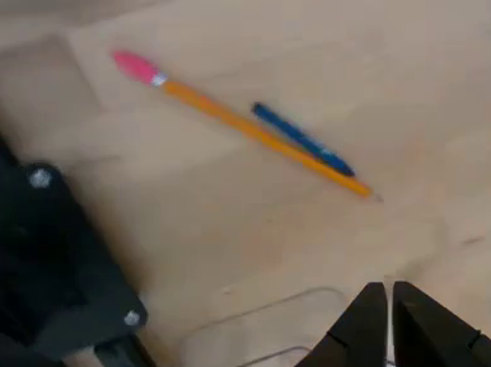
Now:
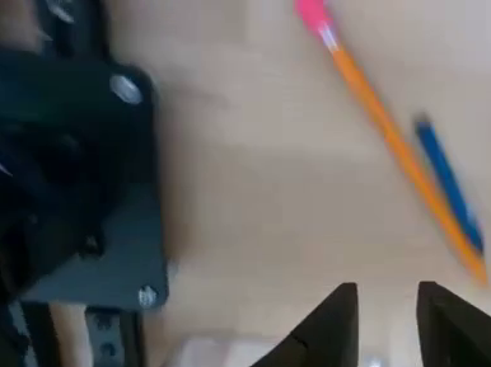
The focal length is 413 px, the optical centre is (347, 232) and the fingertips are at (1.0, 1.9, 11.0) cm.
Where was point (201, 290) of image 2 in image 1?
[173, 300]
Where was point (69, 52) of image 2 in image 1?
out of view
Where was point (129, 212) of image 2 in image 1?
[91, 266]
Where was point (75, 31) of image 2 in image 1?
out of view
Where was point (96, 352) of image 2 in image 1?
out of view
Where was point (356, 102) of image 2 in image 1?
[206, 114]
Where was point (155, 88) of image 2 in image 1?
[63, 170]
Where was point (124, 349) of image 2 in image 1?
[135, 366]
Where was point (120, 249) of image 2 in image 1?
[97, 295]
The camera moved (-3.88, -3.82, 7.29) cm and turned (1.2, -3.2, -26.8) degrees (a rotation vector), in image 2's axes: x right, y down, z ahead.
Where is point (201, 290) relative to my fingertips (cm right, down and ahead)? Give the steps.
Same point in image 1: (173, 300)
Lens distortion: small
With the camera's turn undone = (173, 300) rotated by (-1.2, 3.2, 26.8) degrees = (185, 228)
Disparity in y = 228 - 290 = -62 px
Pixels from centre = 228 - 232 = -4 px
Depth = (focal length × move down - pixels from centre × move ahead) / disparity = (413 × (-3.82) - (-4) × 7.29) / (-62) = (-1577.66 - (-29.16)) / (-62) = -1548.5 / (-62) = 25.0 cm
Right of the camera = (x - centre x) × depth / focal length = (201 - 347) × 25.0 / 413 = -8.8 cm
Down from the camera = (y - centre y) × depth / focal length = (290 - 232) × 25.0 / 413 = 3.5 cm
Offset = (right, down, depth) - fingertips = (-8.8, 3.5, 25.0) - (1.0, 1.9, 11.0) = (-9.8, 1.6, 14.0) cm
Between the fingers? no
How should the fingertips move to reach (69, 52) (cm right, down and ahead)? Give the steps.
Same point in image 1: out of view, so can't triangulate
Depth by eye ≈ 16.9 cm
Right of the camera ≈ -11.5 cm
Down from the camera ≈ -7.5 cm
Offset = (right, down, depth) - fingertips = (-11.5, -7.5, 16.9) - (1.0, 1.9, 11.0) = (-12.5, -9.4, 5.9) cm
Between the fingers? no
